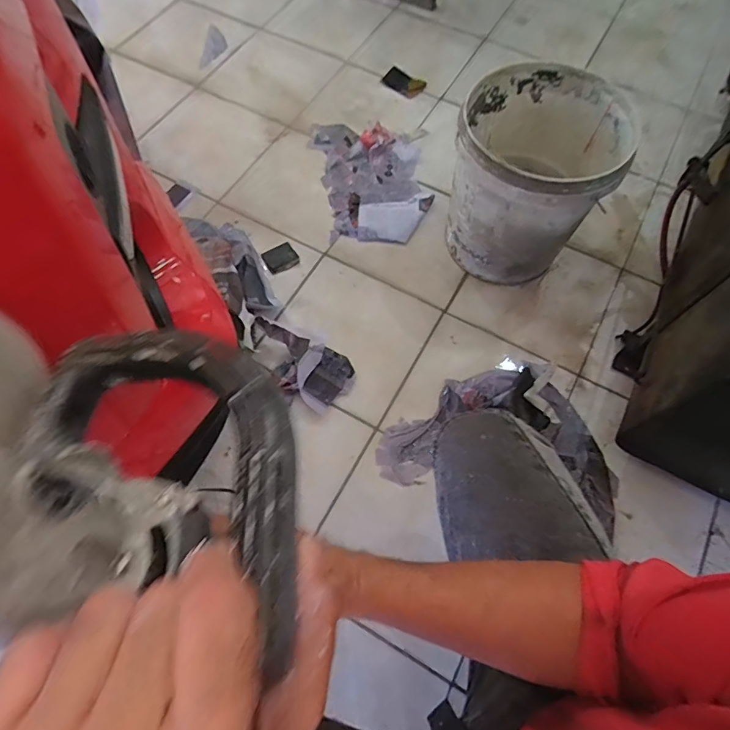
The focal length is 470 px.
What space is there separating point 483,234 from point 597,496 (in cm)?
53.1

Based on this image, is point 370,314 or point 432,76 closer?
point 370,314

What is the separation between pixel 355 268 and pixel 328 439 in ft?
1.261

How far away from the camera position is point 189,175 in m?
1.146

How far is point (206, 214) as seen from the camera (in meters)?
1.108

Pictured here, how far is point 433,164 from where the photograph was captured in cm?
111.3

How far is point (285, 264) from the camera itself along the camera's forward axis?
41.58 inches

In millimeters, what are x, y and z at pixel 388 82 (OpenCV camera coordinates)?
(64, -764, 1278)

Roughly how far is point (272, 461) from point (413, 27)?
1.532 meters

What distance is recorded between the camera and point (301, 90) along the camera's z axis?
4.306 ft

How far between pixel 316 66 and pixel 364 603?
143.2cm

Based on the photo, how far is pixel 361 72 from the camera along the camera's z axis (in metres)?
1.310

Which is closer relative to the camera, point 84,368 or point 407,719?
point 84,368

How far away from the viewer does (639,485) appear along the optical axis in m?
0.841

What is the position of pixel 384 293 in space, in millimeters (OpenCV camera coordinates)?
(43, -154, 1011)

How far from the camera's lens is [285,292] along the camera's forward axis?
3.340 feet

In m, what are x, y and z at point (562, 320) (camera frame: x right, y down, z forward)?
(0.420, -0.096, 1.006)

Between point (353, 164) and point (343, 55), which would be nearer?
point (353, 164)

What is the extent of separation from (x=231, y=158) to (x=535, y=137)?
2.308ft

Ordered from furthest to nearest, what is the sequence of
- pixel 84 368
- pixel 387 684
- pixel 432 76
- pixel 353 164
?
pixel 432 76 → pixel 353 164 → pixel 387 684 → pixel 84 368

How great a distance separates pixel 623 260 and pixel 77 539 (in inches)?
46.10

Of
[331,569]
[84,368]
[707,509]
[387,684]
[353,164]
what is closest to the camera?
[84,368]

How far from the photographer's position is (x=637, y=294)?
3.320ft
